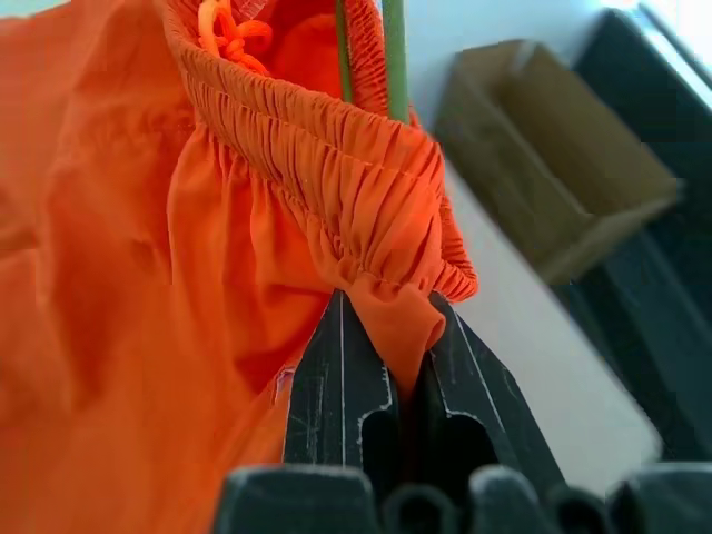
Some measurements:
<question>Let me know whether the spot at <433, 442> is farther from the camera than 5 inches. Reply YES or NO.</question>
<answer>NO</answer>
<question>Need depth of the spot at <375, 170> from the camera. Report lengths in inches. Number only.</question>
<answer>2.7</answer>
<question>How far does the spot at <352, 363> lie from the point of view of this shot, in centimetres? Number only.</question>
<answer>6.5</answer>
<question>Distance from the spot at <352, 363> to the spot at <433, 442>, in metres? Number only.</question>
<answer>0.016</answer>
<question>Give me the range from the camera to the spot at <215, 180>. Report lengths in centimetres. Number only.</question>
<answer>12.6</answer>
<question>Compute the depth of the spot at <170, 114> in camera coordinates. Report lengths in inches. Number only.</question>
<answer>5.8</answer>
